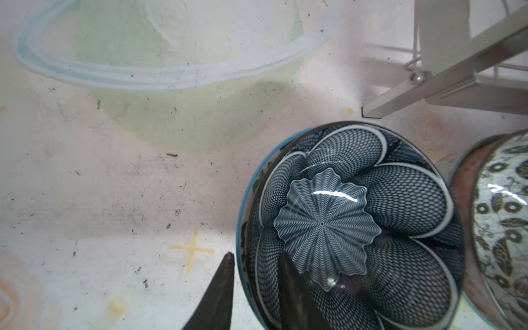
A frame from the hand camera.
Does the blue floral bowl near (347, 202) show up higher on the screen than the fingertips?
Yes.
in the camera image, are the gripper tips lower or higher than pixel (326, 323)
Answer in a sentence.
In the camera image, the gripper tips appear higher than pixel (326, 323).
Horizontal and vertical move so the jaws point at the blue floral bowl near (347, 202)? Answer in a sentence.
Correction is 2.5 in to the right and 0.2 in up.
